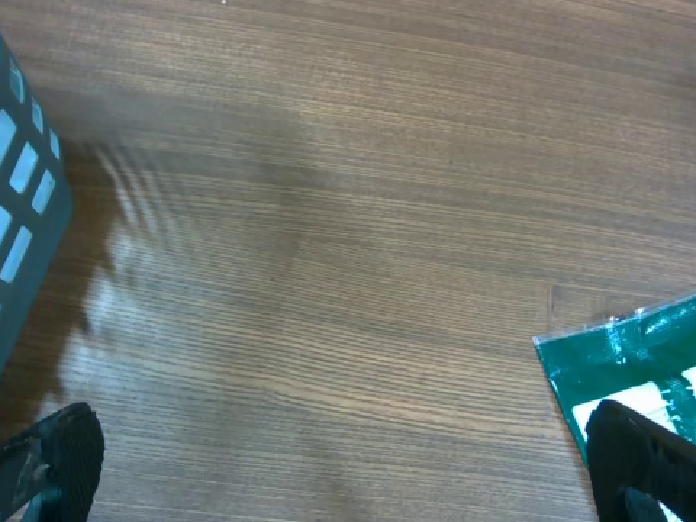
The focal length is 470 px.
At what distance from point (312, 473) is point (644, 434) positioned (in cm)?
20.6

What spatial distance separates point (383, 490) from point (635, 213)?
0.823 feet

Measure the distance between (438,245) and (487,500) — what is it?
0.15m

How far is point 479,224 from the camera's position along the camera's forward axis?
1.014 feet

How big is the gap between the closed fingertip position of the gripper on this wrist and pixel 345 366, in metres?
0.18

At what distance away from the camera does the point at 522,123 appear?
0.34 meters

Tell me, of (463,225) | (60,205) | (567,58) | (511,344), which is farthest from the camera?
(567,58)

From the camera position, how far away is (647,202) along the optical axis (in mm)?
330

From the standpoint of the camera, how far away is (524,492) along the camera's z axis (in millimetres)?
258

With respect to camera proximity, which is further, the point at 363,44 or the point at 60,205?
the point at 363,44

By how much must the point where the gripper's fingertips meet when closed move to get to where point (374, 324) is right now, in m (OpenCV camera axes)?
(0.017, 0.003, 0.184)

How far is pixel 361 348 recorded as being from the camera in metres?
0.27

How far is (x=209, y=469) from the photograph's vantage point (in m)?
0.24

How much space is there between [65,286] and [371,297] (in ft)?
0.58

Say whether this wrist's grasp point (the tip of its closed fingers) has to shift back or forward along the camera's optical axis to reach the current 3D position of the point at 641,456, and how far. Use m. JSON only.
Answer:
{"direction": "back", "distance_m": 0.021}

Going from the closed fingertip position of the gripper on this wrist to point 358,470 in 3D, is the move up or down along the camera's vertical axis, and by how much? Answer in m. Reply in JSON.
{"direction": "down", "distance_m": 0.079}

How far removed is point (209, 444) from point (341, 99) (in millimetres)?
236

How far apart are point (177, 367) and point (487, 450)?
179 millimetres

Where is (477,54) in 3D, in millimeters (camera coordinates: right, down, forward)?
(99, -157, 358)

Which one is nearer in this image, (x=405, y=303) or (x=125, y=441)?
(x=125, y=441)

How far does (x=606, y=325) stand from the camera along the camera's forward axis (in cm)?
29.4

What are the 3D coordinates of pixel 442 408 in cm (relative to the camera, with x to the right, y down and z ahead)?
(5.4, 8.4, 26.8)

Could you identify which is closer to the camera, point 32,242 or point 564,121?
point 32,242

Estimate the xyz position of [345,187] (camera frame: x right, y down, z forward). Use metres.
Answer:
(-0.002, -0.048, 0.307)

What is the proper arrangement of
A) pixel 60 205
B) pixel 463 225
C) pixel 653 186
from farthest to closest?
pixel 653 186 > pixel 463 225 > pixel 60 205

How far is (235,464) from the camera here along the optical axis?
0.25 meters

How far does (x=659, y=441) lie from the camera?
72 mm
